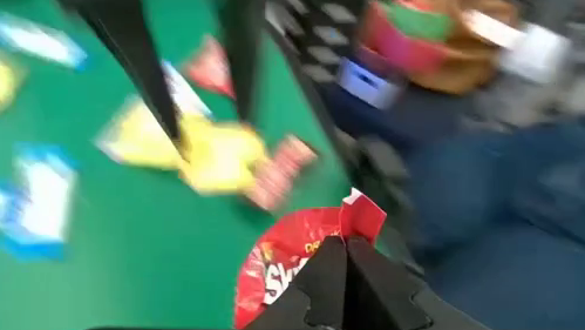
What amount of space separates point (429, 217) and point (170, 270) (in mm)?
446

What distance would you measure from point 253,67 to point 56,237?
21.2cm

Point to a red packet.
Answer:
(284, 280)

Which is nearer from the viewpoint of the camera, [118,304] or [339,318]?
[339,318]

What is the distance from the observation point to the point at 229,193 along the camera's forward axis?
346 mm

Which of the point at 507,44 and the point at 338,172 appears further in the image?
the point at 507,44

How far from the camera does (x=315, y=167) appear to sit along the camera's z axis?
0.392 m

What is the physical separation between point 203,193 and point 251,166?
54 millimetres

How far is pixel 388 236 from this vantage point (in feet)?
1.142

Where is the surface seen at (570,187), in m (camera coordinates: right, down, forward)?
(0.400, 0.032, 0.536)

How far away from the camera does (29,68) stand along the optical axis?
401 millimetres

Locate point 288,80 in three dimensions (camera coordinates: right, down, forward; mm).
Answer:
(-4, -106, 487)

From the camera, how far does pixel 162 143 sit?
359 millimetres

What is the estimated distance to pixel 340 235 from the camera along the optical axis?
102 millimetres

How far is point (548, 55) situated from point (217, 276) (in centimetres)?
82.4

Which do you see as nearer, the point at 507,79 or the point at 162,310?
the point at 162,310

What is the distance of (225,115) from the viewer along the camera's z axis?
1.366 ft

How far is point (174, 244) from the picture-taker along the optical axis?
0.984 feet
